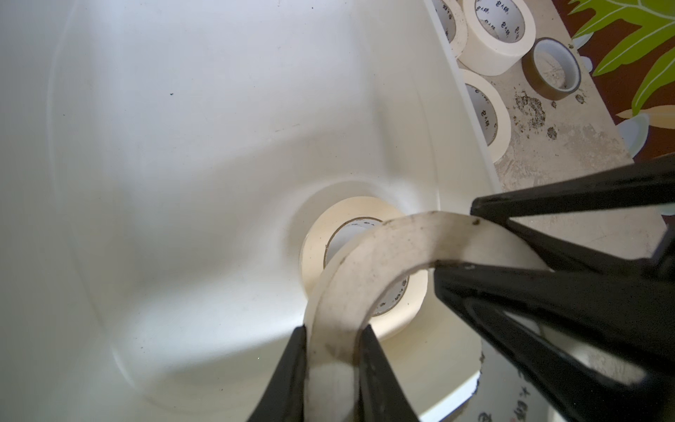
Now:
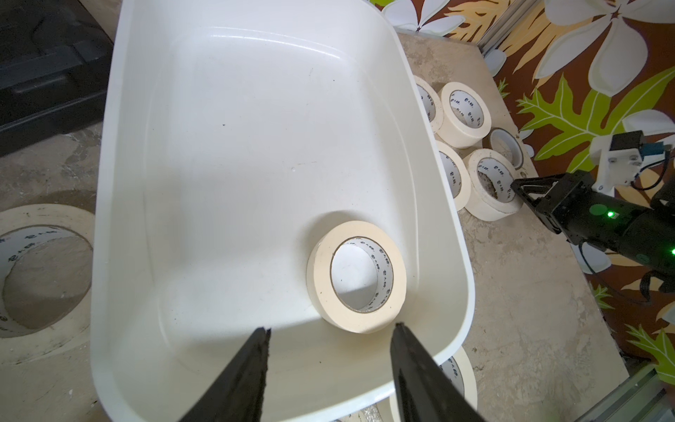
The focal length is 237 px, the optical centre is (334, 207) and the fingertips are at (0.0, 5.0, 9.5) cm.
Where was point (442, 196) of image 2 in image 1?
[474, 149]
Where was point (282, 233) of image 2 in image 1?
[264, 225]
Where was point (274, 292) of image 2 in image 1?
[261, 298]
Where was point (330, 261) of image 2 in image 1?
[323, 255]
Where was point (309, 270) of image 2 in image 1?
[301, 266]
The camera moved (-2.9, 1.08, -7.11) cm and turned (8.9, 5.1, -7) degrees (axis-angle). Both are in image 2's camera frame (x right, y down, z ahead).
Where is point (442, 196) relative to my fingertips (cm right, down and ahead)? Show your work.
Same point in image 1: (474, 149)
Lens distortion: small
With the camera's turn undone = (474, 149) rotated by (-8.9, -5.1, 7) degrees = (448, 204)
Shift in y = 204 - 196 = 8 px, too small to triangulate
Depth ≈ 28.3 cm
Right of the camera = (x - centre x) · depth / focal length = (442 - 334) · 28.3 / 237 = 12.9 cm
Down from the camera = (y - centre y) · depth / focal length = (196 - 207) · 28.3 / 237 = -1.3 cm
From the fingertips = (right, down, depth) - fingertips = (12.9, -1.3, 28.3) - (0.0, 5.0, 9.5) = (12.9, -6.3, 18.8) cm
Between the fingers? no
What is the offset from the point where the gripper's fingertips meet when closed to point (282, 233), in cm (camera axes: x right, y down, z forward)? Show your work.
Same point in image 1: (264, 225)
Lens distortion: small
With the camera's turn undone = (264, 225) rotated by (-8.9, -5.1, 7) degrees = (234, 253)
Shift in x = 234 - 282 = -48 px
Pixels from centre = 234 - 334 = -100 px
Depth = (focal length · move right - pixels from centre · move ahead) / shift = (237 · (-2.9) - (-100) · (-7.11)) / (-48) = (-687.3 - 711) / (-48) = -1398.3 / (-48) = 29.1 cm
Right of the camera ≈ -6.4 cm
Down from the camera ≈ 3.0 cm
From the fingertips = (right, down, depth) - fingertips = (-6.4, 3.0, 29.1) - (0.0, 5.0, 9.5) = (-6.4, -2.0, 19.6) cm
Between the fingers? no
